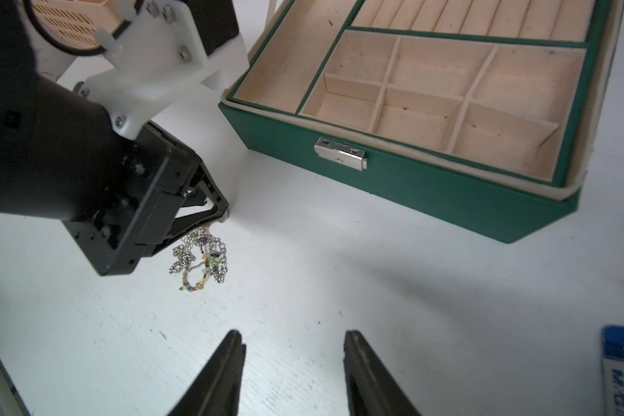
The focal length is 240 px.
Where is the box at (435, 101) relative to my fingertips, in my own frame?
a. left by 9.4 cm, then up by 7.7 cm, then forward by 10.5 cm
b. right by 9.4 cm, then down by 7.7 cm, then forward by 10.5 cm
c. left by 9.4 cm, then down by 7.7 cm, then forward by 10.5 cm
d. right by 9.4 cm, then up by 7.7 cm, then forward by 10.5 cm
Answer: d. right by 9.4 cm, then up by 7.7 cm, then forward by 10.5 cm
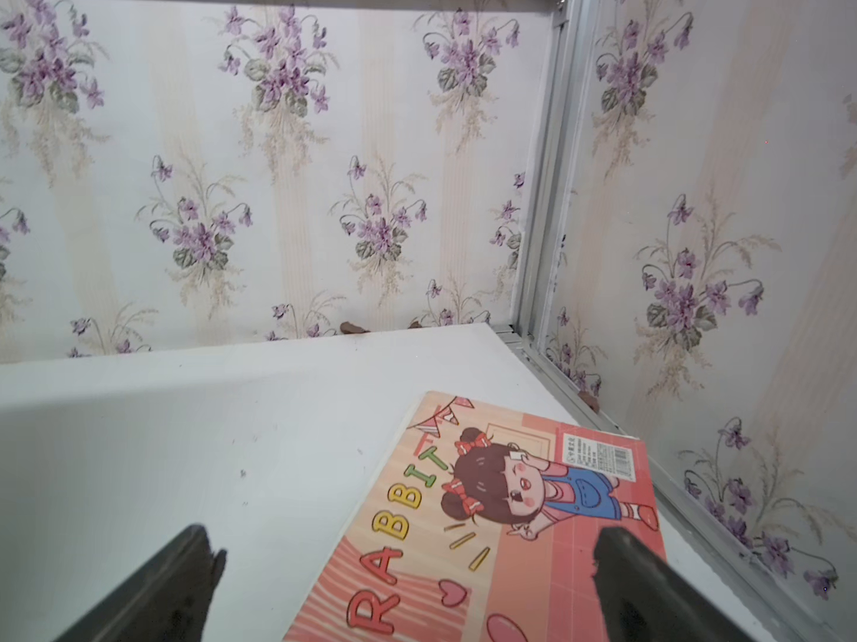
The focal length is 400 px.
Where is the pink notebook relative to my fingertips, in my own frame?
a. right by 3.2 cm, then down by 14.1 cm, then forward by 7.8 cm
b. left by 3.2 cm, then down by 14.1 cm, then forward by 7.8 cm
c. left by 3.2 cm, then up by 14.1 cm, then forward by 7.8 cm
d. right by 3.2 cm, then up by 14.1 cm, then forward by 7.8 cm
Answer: a. right by 3.2 cm, then down by 14.1 cm, then forward by 7.8 cm
